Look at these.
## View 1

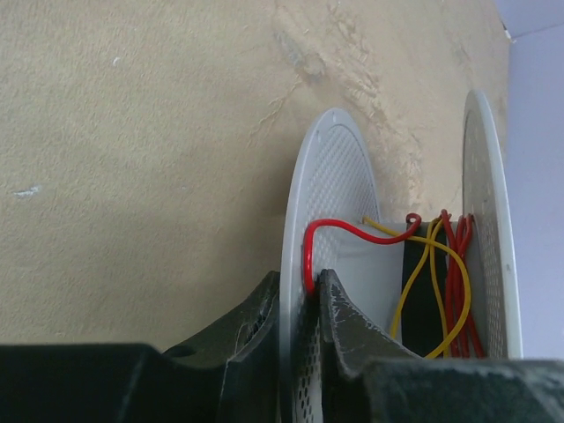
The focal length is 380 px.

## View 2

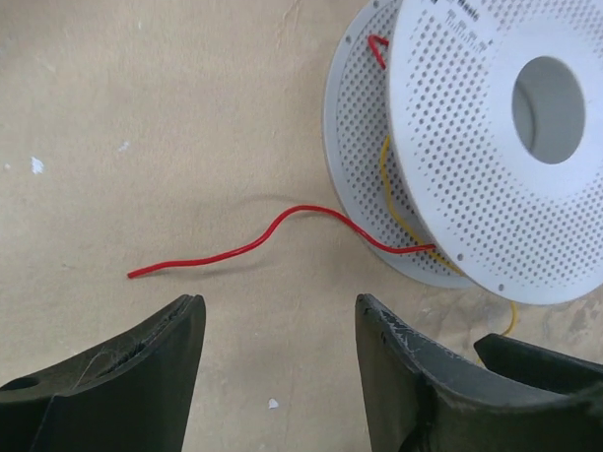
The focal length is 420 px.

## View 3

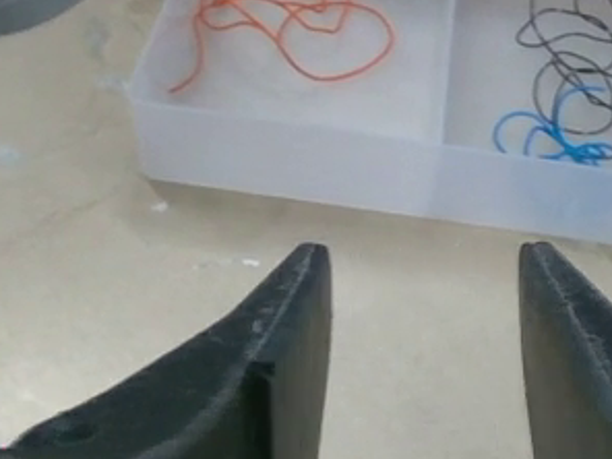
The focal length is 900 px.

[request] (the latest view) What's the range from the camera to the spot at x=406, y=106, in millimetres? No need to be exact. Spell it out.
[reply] four hundred eighty-seven millimetres
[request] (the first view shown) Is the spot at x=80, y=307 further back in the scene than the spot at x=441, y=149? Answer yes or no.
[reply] no
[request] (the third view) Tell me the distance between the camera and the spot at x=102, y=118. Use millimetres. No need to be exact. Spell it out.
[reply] four hundred eighty-two millimetres
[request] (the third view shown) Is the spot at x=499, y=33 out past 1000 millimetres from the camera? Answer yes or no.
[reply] no
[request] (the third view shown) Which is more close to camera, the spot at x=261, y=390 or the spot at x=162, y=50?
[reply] the spot at x=261, y=390
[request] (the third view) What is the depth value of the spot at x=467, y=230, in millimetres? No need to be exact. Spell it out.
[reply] four hundred forty-five millimetres
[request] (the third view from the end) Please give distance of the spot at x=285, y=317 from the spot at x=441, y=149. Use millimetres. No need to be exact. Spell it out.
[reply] three hundred thirty-nine millimetres
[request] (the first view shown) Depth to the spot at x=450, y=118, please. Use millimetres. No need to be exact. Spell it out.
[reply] four hundred six millimetres
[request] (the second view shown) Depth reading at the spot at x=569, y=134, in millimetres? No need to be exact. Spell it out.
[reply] two hundred thirty-two millimetres
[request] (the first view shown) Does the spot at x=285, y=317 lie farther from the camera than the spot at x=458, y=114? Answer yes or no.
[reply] no
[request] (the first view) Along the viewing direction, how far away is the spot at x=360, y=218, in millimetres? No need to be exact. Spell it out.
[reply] two hundred thirteen millimetres
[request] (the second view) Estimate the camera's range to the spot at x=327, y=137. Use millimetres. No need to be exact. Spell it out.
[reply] two hundred thirty-eight millimetres
